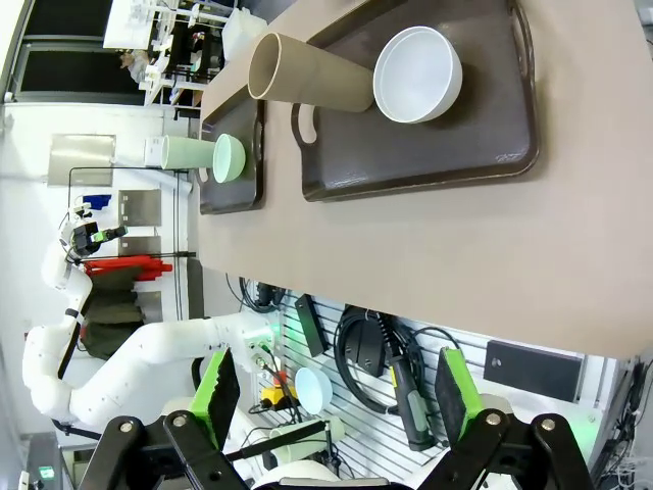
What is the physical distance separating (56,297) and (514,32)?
14.728ft

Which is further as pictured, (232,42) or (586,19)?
(232,42)

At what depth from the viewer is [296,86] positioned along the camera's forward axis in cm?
40.7

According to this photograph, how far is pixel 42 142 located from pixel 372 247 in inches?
161.85

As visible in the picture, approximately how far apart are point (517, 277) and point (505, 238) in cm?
4.2

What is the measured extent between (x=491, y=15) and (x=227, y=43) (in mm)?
2703

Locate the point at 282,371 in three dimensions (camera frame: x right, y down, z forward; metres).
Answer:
(-0.129, 0.333, 1.006)

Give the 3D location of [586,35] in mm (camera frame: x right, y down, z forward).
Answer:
(248, -208, 247)

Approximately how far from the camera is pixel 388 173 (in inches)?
18.68

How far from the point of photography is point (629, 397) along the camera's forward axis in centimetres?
68.4

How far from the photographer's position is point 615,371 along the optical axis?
0.356m

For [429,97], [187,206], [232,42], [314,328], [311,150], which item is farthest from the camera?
[187,206]

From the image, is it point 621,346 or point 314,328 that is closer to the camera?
point 621,346

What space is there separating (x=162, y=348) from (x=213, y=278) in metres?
3.084

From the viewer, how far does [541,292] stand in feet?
1.045

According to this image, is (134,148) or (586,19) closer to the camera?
(586,19)

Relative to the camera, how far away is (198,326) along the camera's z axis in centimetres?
94.1

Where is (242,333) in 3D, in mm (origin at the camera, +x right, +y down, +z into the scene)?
(-239, 225, 1005)

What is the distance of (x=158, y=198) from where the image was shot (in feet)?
12.720

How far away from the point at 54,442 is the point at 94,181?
3.368 m

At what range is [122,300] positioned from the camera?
374.4cm

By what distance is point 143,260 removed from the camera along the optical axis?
373.4 cm

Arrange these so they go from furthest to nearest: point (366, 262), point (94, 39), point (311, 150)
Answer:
point (94, 39) → point (311, 150) → point (366, 262)
